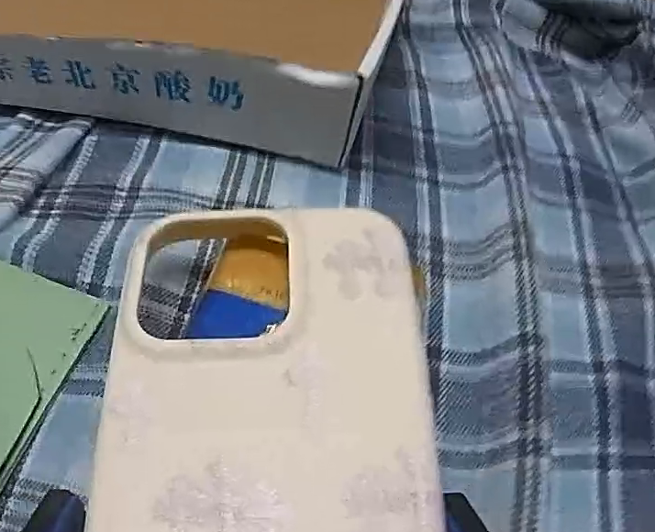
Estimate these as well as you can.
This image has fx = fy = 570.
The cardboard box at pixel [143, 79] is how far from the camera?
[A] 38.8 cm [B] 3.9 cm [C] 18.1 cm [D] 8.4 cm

C

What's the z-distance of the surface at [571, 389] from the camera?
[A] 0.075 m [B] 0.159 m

B

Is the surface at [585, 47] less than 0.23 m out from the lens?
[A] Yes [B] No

B

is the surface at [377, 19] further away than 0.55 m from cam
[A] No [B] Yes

A

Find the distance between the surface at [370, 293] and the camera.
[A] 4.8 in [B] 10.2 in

A

